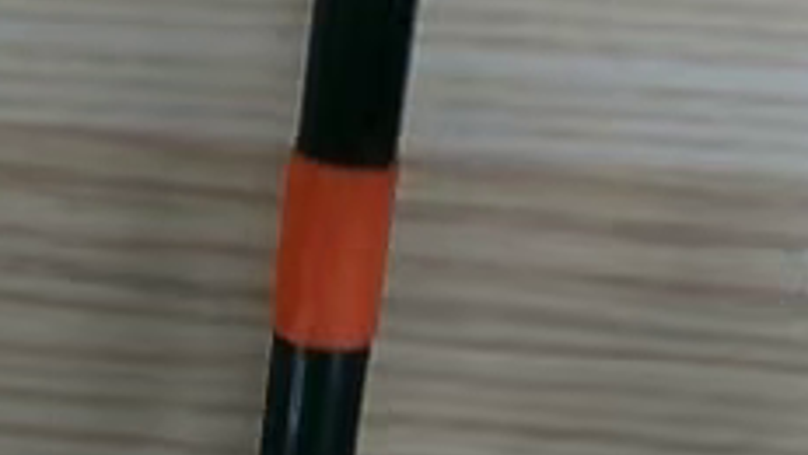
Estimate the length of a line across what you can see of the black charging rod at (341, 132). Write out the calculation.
Real size ≈ 1.1 cm
Edge pixels: (298, 127), (395, 139)
Size in pixels = √((395 − 298)² + (139 − 127)²) = 98 px
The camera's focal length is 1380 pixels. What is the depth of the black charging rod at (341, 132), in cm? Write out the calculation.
Depth = focal length × real size ÷ size in pixels = 1380 × 1.1 ÷ 98 = 15.5 cm
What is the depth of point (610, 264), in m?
0.191
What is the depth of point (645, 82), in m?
0.182
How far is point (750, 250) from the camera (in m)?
0.192
